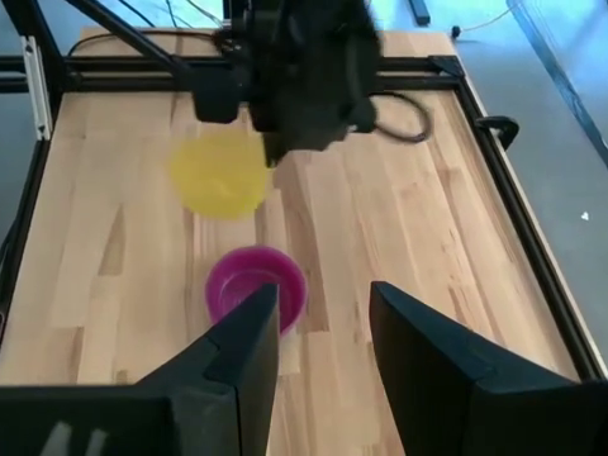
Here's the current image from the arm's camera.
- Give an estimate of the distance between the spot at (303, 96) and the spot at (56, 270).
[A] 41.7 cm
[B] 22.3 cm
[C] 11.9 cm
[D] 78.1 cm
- A
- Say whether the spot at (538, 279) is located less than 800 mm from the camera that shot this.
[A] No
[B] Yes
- B
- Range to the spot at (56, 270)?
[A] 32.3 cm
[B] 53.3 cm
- B
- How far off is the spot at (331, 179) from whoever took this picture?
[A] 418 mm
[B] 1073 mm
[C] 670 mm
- C
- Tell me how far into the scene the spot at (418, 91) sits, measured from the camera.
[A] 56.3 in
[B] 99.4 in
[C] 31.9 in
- C
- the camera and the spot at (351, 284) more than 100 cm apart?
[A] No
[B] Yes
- A
